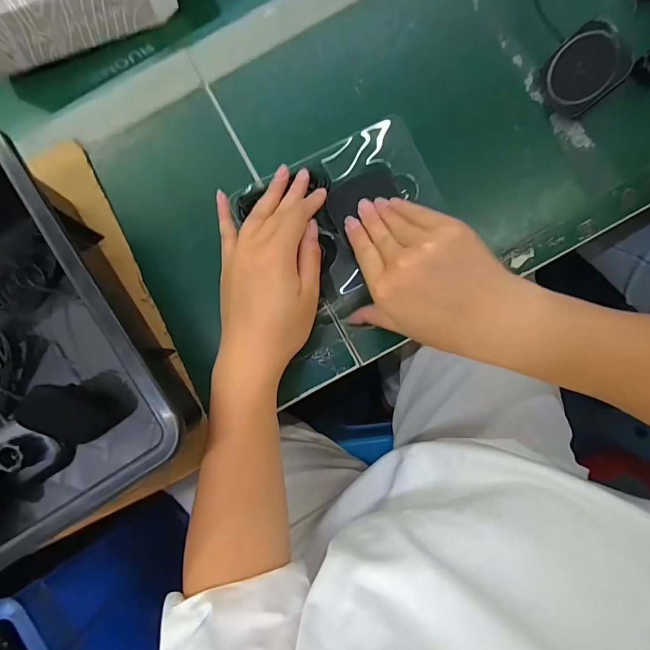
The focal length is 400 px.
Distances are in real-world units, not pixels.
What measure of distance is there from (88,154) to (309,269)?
10.04 inches

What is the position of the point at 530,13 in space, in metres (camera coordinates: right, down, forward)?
(0.188, -0.284, 0.376)

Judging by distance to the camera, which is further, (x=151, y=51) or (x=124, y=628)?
(x=124, y=628)

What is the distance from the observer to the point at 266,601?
295 millimetres

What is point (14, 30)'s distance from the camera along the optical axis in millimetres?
358

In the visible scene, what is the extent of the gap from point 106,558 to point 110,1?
0.607 meters

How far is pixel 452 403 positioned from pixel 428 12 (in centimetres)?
40.1

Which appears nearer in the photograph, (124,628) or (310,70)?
(310,70)

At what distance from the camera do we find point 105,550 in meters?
0.504

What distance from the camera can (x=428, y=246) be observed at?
259 millimetres

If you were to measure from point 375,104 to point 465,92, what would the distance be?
8.4 centimetres

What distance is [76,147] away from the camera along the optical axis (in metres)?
0.381

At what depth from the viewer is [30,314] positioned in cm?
36.7

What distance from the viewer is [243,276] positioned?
0.944ft

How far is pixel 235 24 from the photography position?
389mm

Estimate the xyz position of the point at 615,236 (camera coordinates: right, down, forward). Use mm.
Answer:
(412, -125, 572)

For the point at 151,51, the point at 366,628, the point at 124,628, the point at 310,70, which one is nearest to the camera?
the point at 366,628

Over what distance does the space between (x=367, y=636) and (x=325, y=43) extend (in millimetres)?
473

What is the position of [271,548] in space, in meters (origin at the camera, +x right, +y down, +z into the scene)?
(-0.044, 0.186, 0.327)

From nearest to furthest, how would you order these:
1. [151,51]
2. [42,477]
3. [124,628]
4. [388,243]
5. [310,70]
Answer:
1. [388,243]
2. [42,477]
3. [310,70]
4. [151,51]
5. [124,628]

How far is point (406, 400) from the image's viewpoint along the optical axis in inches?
21.22

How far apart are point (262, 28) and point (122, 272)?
0.865ft

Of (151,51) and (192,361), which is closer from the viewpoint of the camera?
(192,361)
